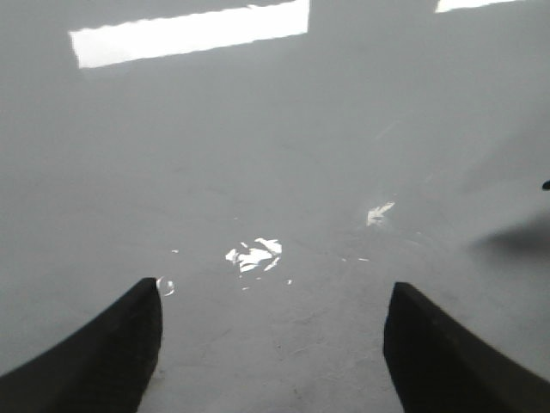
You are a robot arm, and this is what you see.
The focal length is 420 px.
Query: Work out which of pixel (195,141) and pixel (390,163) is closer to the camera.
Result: pixel (195,141)
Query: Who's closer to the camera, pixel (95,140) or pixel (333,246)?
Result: pixel (95,140)
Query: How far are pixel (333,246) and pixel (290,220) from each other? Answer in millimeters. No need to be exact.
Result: 29 millimetres
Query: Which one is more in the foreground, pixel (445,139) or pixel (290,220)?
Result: pixel (290,220)
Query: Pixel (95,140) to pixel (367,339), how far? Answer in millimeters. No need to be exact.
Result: 169 millimetres
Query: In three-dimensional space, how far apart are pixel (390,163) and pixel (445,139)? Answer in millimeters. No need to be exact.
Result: 44 millimetres
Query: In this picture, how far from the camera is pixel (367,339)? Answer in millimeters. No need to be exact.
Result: 228 millimetres
